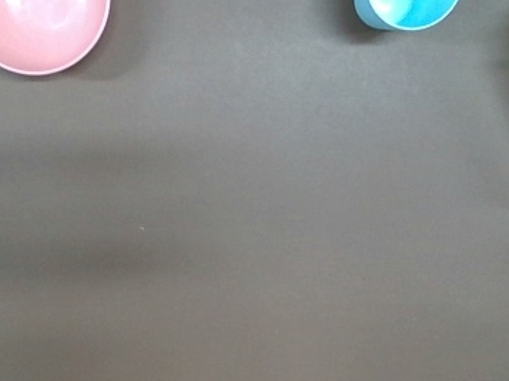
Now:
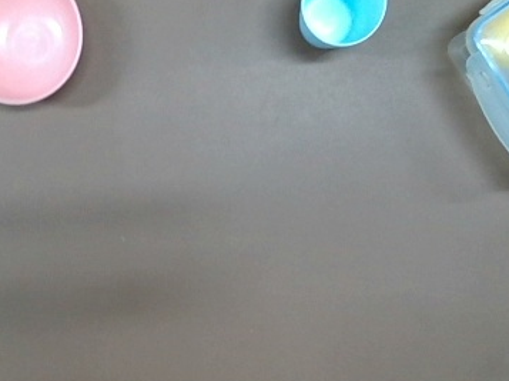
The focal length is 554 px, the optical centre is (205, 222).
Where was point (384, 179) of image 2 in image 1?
[433, 178]
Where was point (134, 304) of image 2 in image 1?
[151, 299]
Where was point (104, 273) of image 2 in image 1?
[120, 264]
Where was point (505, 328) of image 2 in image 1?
out of view
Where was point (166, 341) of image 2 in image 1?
[183, 340]
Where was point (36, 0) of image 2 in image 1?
out of view
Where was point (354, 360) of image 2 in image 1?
[383, 369]
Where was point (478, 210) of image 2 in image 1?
out of view
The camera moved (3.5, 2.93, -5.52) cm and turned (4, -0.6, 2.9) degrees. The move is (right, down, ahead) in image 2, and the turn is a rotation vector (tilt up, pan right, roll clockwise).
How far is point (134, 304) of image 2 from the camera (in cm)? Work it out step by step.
Same point in image 1: (151, 299)
Lens distortion: small
With the camera's turn undone = (151, 299) rotated by (-4, 0.6, -2.9) degrees = (161, 341)
Shift in y = 341 - 304 = 37 px
Pixels from centre = 341 - 222 = 119 px
Depth = (focal length * move down - pixels from centre * move ahead) / shift = (554 * 2.93 - 119 * (-5.52)) / 37 = (1623.22 - (-656.88)) / 37 = 2280.1 / 37 = 61.6 cm
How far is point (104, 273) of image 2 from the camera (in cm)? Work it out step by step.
Same point in image 1: (120, 264)
Lens distortion: small
With the camera's turn undone = (120, 264) rotated by (-4, 0.6, -2.9) degrees = (128, 307)
Shift in y = 307 - 273 = 34 px
Pixels from centre = 307 - 222 = 85 px
Depth = (focal length * move down - pixels from centre * move ahead) / shift = (554 * 2.93 - 85 * (-5.52)) / 34 = (1623.22 - (-469.2)) / 34 = 2092.42 / 34 = 61.5 cm
